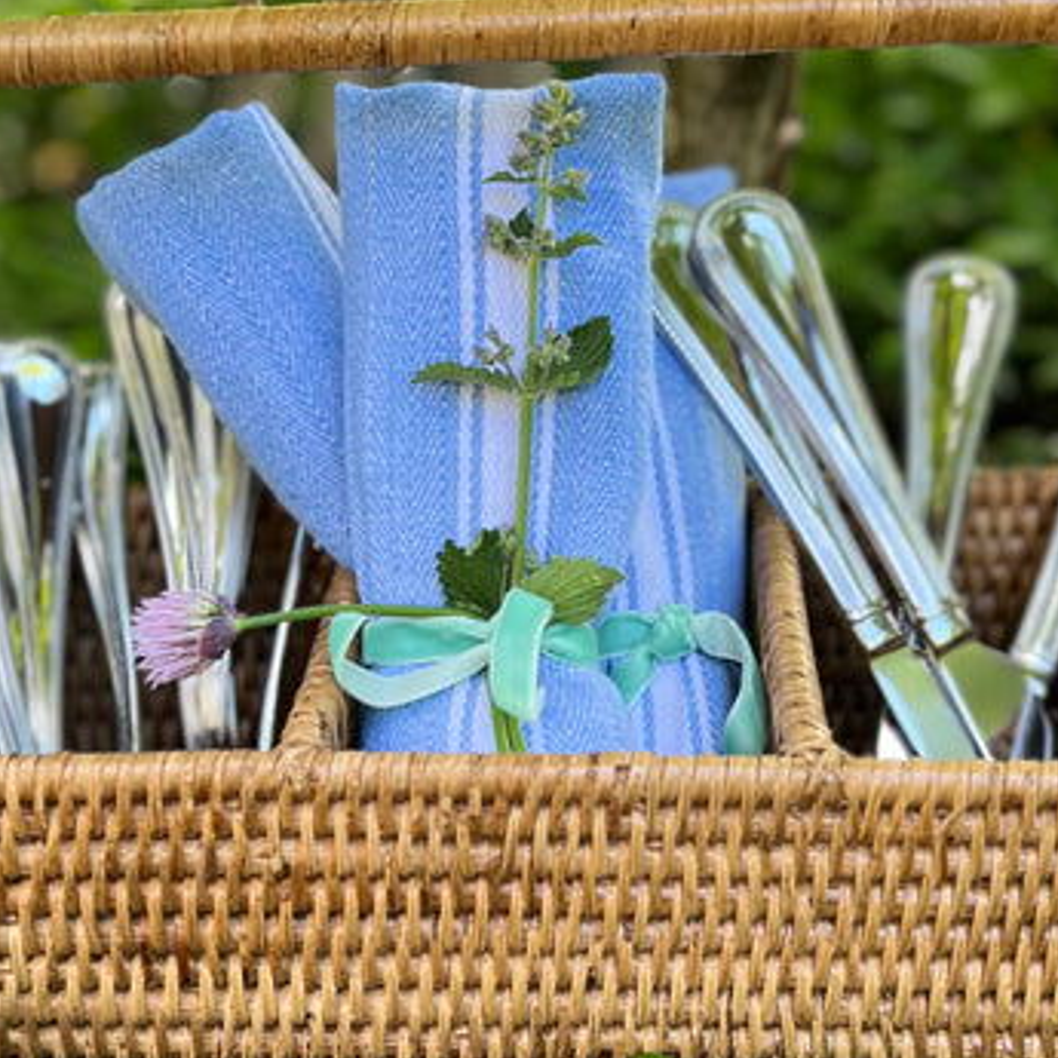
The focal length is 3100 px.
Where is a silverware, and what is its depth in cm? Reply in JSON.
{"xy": [838, 430], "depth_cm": 57.7}
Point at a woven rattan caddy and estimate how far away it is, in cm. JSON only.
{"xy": [630, 872], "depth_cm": 48.3}
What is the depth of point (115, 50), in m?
0.501
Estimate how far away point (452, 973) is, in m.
0.489
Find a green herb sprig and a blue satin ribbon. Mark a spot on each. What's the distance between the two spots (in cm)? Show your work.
Green herb sprig: pixel (529, 381), depth ≈ 52.1 cm
Blue satin ribbon: pixel (525, 648), depth ≈ 50.7 cm
Difference in the image plane ≈ 4.4 cm
Depth difference = 52.1 - 50.7 = 1.4 cm
Total distance = √(difference in the image plane² + depth difference²) = √(4.4² + 1.4²) = 4.6 cm
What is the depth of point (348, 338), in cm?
54.6
